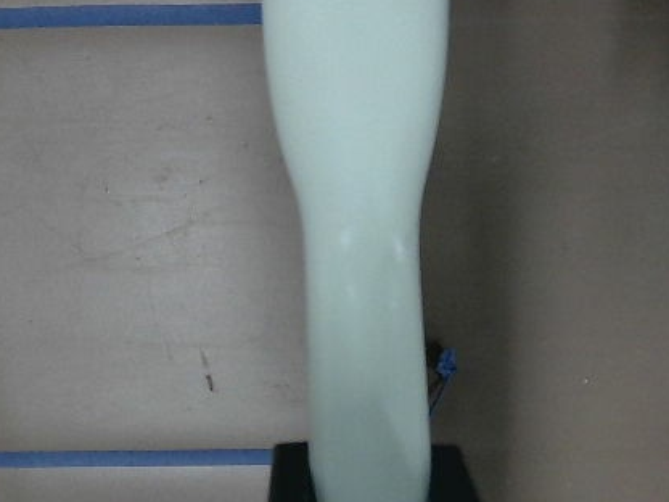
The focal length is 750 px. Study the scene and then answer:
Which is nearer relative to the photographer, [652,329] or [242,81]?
[242,81]

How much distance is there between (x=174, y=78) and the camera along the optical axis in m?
0.370

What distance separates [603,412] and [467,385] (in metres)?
0.077

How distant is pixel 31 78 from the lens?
0.369 m

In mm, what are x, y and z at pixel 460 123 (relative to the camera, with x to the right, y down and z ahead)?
(64, -65, 376)

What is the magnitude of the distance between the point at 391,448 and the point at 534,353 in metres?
0.282

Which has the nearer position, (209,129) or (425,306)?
(209,129)

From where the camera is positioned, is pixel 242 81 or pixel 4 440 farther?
pixel 4 440

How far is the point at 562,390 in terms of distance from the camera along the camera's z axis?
0.412m

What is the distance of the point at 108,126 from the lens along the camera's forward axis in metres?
0.376

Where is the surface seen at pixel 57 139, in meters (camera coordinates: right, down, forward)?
(-0.142, -0.057, 0.377)

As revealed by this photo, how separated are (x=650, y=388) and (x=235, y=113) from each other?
26.7cm

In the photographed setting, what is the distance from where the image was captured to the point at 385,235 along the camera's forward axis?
0.144 m

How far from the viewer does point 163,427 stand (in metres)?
0.417

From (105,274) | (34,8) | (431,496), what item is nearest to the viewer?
(431,496)

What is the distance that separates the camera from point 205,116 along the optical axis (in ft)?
1.229

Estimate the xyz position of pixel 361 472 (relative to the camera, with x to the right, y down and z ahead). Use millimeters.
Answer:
(5, 42, 143)

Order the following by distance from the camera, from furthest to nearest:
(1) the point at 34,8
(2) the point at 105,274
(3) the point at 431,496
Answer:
(2) the point at 105,274
(1) the point at 34,8
(3) the point at 431,496

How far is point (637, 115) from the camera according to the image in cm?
37.6

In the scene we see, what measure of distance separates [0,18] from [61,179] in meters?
0.084

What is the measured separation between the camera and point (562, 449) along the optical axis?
0.421 metres

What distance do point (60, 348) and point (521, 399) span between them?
0.253m

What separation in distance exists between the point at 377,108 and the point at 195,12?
0.817 ft
